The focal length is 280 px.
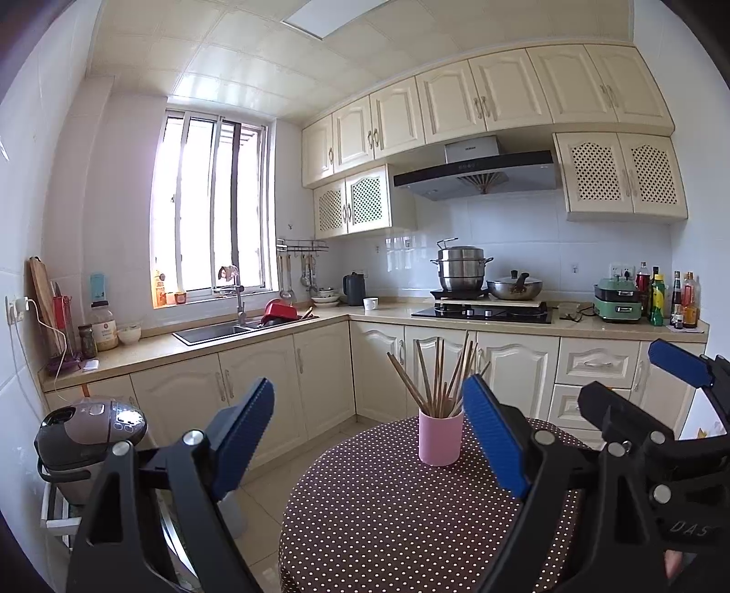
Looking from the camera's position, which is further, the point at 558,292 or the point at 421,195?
the point at 421,195

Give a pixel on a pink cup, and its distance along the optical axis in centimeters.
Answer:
[440,438], 44.1 centimeters

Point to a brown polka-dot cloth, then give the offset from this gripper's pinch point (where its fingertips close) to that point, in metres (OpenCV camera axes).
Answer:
(388,516), offset (0.032, 0.282, 0.207)

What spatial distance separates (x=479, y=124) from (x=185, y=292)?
195.5cm

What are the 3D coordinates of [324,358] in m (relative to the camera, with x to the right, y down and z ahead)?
(-0.252, 0.305, 1.614)

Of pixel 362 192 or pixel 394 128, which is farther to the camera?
pixel 362 192

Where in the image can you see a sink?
(215, 331)

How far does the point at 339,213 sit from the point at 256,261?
0.73 meters

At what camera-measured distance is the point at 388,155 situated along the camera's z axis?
1.58 meters

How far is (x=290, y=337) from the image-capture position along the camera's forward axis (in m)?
1.42

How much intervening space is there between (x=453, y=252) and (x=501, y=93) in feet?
3.19

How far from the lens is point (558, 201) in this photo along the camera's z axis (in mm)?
1343

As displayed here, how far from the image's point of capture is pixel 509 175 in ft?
4.04

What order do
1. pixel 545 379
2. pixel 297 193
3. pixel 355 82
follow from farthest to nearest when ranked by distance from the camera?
pixel 297 193
pixel 355 82
pixel 545 379

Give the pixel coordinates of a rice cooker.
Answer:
(87, 434)

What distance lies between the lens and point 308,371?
4.995ft

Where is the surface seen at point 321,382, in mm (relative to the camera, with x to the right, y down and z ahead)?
(-270, 447, 1600)

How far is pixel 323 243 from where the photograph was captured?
2317 mm

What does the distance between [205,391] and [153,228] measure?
106.3 centimetres

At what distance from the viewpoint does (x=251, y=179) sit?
1.89 m

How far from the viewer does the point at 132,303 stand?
1160 mm
